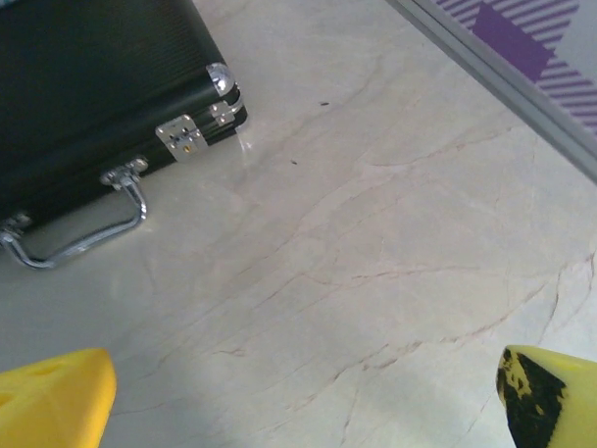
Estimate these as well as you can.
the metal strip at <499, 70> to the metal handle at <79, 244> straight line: 14.8 inches
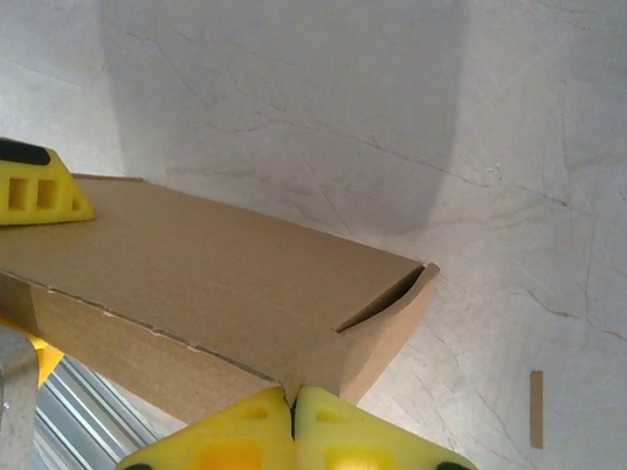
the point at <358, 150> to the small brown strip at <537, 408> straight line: 6.4 inches
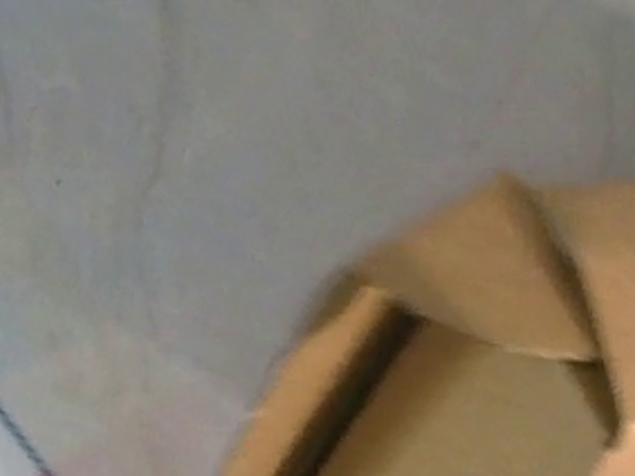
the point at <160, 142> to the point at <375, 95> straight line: 5.4 inches
